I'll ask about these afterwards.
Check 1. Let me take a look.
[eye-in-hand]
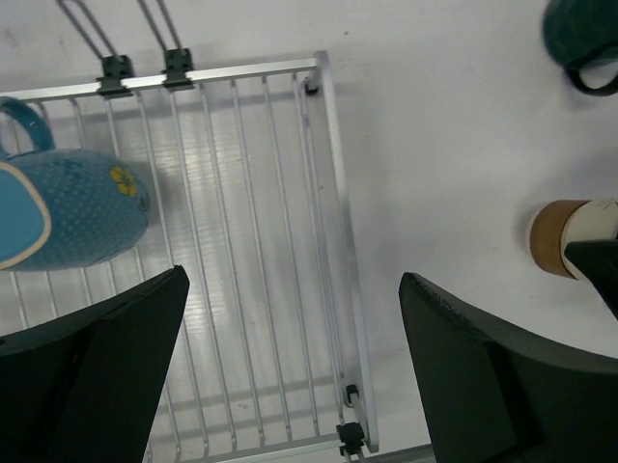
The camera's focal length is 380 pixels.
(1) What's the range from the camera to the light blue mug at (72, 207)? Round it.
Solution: Roughly 20 centimetres from the viewpoint.
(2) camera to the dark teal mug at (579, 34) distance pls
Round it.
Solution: Depth: 32 centimetres.
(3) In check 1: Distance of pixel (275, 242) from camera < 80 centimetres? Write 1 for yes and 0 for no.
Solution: 1
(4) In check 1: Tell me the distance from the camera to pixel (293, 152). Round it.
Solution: Approximately 34 centimetres.
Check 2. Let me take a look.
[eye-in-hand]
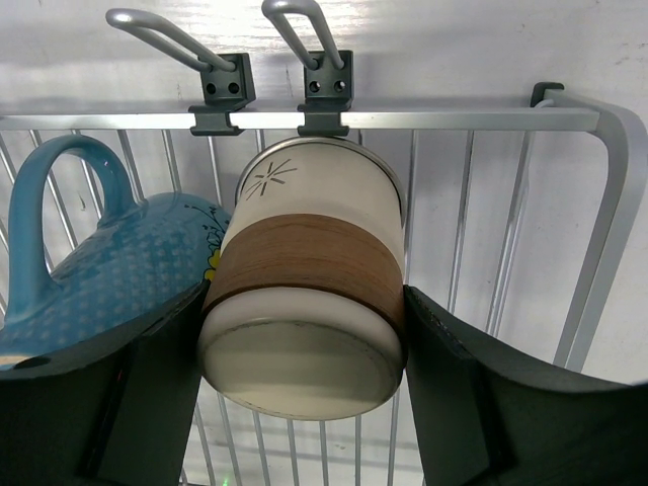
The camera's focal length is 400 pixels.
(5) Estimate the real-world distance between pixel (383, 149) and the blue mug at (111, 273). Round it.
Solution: 15 centimetres
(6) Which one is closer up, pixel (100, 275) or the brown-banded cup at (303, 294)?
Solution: The brown-banded cup at (303, 294), I think.
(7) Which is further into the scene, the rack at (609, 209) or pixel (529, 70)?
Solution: The more distant is pixel (529, 70).
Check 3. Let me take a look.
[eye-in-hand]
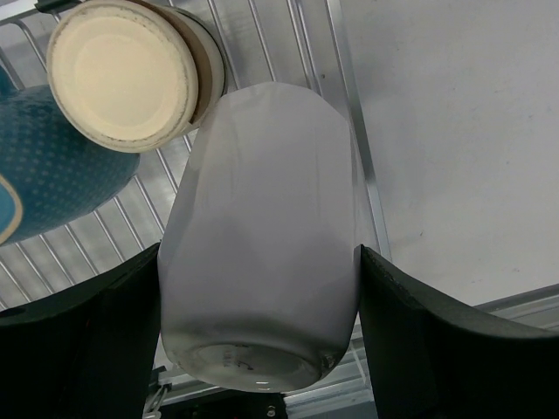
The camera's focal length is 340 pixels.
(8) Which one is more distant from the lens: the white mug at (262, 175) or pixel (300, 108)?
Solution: It would be pixel (300, 108).
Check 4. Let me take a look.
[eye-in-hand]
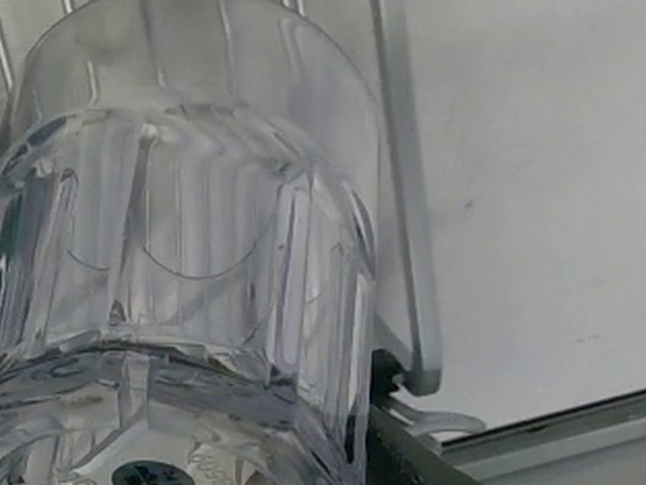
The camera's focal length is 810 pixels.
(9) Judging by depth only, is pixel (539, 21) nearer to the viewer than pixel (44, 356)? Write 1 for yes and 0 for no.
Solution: 0
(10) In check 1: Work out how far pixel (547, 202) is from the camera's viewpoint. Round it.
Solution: Around 38 centimetres.
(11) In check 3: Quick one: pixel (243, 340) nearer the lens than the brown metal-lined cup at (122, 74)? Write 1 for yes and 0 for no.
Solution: 1
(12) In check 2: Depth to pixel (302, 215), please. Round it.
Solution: About 13 centimetres.
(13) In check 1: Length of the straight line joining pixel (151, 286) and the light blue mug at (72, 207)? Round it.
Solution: Just about 12 centimetres.
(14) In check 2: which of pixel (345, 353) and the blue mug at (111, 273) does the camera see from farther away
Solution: Looks like the blue mug at (111, 273).
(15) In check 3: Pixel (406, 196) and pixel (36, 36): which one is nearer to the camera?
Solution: Pixel (36, 36) is closest.
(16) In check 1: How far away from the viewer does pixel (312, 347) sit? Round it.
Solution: Pixel (312, 347) sits about 37 centimetres away.
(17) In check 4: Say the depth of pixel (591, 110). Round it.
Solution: The depth is 37 centimetres.
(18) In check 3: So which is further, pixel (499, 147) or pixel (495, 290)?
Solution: That's pixel (495, 290).
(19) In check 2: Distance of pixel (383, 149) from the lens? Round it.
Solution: That's 22 centimetres.
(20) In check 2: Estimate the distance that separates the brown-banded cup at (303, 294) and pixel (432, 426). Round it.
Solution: About 5 centimetres apart.
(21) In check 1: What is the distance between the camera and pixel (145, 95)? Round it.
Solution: I'd estimate 32 centimetres.
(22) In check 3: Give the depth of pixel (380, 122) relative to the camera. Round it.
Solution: Approximately 29 centimetres.
